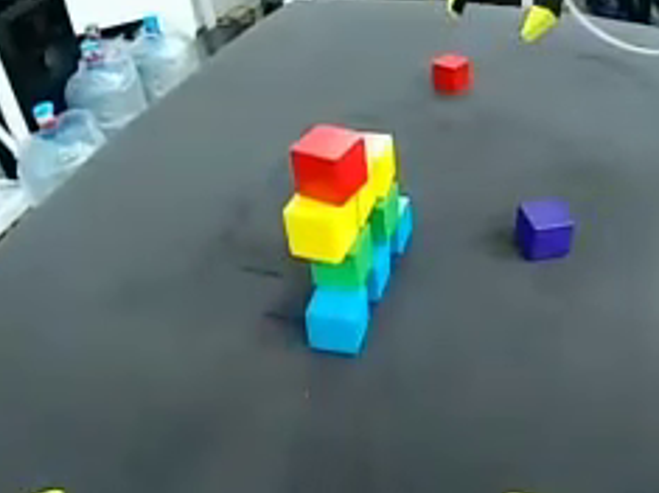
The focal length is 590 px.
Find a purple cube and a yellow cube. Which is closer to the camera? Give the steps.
Purple cube: pixel (545, 219), depth ≈ 37.2 cm
Yellow cube: pixel (321, 231), depth ≈ 31.6 cm
Comparison: 31.6 < 37.2
Answer: yellow cube
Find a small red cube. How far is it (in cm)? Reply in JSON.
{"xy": [452, 71], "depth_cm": 56.3}
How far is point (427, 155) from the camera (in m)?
0.502
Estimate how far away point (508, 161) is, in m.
0.478
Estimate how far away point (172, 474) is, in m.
0.312
